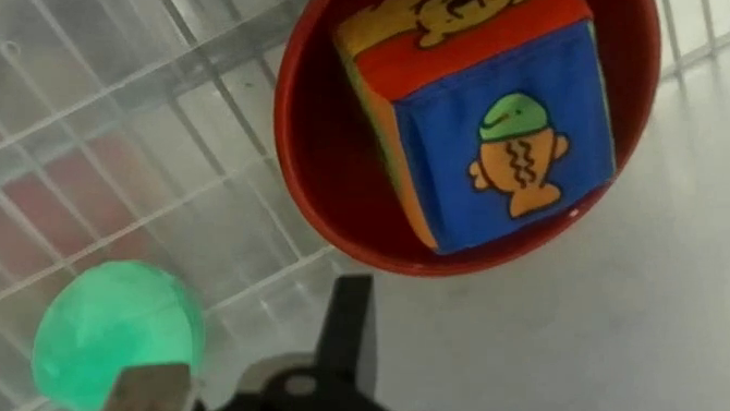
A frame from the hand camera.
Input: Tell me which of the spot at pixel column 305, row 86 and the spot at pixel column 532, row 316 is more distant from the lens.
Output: The spot at pixel column 532, row 316.
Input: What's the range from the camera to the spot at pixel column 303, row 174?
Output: The depth is 294 millimetres.
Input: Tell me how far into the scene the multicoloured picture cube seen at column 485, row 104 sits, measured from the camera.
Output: That's 256 millimetres.
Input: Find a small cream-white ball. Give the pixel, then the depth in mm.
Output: This image doesn't seem to have a small cream-white ball in it.
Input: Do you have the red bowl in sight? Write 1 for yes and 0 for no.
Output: 1
